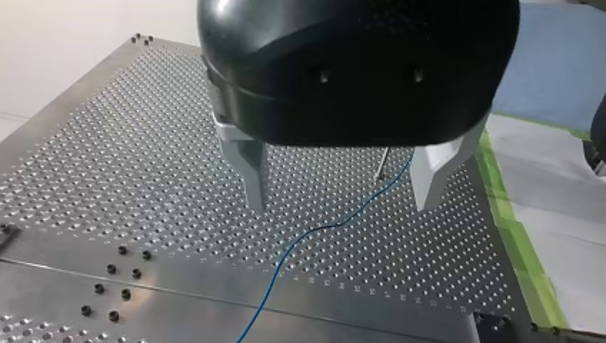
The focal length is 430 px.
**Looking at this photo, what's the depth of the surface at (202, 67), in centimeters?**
Approximately 98.1 centimeters.

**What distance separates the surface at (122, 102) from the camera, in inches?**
Approximately 31.8 inches.

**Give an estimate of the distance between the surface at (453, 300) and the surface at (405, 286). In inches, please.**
Approximately 2.6 inches.

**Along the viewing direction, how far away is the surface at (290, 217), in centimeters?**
Approximately 63.9 centimeters.

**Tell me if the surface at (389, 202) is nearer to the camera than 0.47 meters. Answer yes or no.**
No.

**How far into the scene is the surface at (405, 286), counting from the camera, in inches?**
Approximately 22.6 inches.

